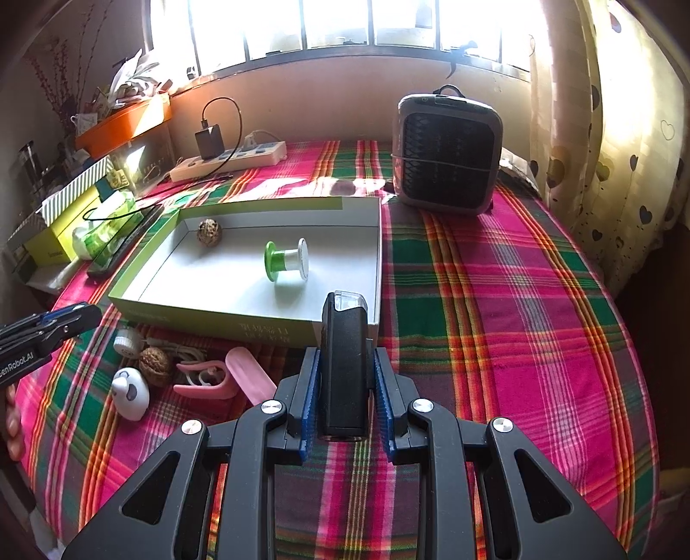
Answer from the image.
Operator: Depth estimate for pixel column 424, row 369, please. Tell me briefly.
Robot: 6.4 inches, roughly.
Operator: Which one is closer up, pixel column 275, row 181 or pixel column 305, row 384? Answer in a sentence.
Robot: Pixel column 305, row 384 sits closer.
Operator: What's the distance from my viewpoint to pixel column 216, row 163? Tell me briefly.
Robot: About 16.5 inches.
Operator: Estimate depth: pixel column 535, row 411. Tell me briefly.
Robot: Somewhere near 5.1 inches.
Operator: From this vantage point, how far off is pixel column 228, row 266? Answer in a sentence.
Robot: I'd estimate 9.4 inches.
